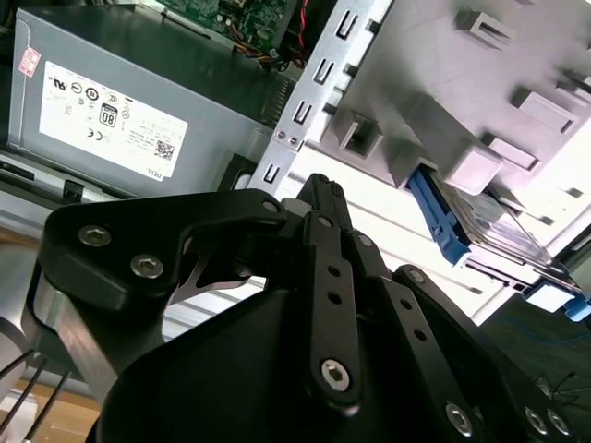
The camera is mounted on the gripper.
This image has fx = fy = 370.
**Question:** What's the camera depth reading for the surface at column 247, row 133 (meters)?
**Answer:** 0.204

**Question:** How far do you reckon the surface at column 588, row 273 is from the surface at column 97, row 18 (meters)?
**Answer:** 1.626

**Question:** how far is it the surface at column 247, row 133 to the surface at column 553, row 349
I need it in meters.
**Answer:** 2.058

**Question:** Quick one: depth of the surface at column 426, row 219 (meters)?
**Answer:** 0.292

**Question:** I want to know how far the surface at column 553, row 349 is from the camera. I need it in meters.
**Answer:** 1.702

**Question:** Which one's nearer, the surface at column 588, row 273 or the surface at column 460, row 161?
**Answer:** surface at column 460, row 161

